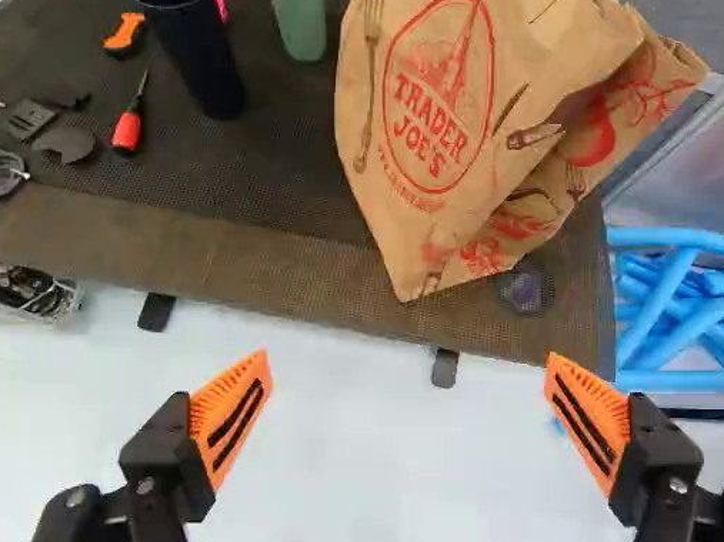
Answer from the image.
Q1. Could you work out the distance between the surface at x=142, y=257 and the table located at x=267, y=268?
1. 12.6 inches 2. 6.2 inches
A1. 2

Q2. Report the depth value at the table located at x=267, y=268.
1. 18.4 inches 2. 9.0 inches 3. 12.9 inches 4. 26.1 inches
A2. 1

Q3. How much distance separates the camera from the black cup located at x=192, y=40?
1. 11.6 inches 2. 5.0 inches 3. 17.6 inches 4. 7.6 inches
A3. 3

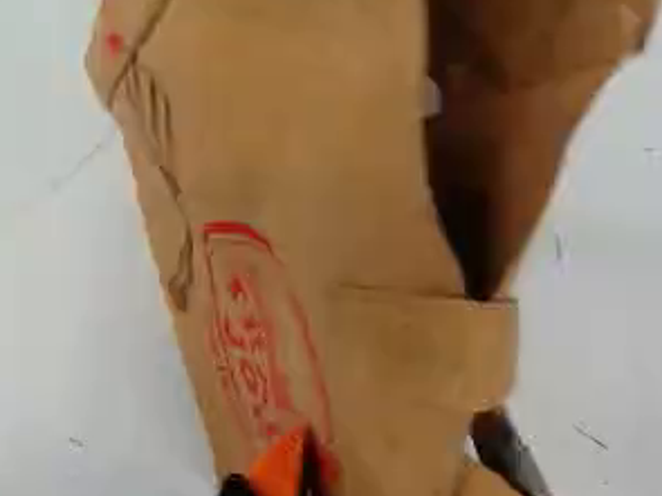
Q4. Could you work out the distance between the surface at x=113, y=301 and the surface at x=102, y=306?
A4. 0.4 inches

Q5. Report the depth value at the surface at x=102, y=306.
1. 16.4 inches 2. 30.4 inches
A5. 1

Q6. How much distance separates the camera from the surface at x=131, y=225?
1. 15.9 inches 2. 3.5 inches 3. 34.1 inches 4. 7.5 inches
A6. 1

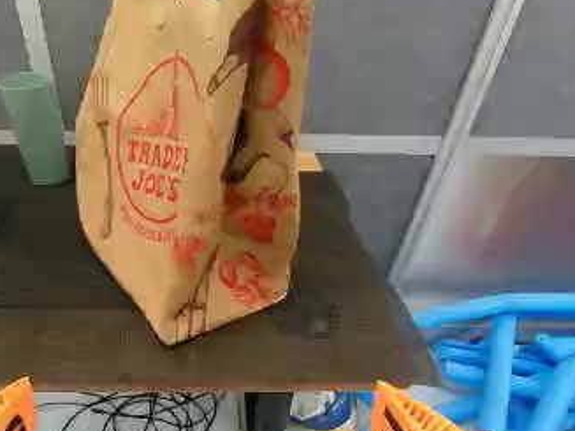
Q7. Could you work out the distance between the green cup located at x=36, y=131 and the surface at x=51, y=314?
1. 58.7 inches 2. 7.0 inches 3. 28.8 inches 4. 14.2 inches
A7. 4

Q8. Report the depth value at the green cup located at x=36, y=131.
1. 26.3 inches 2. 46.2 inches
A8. 1

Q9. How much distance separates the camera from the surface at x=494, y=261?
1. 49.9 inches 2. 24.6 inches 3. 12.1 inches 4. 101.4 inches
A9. 1

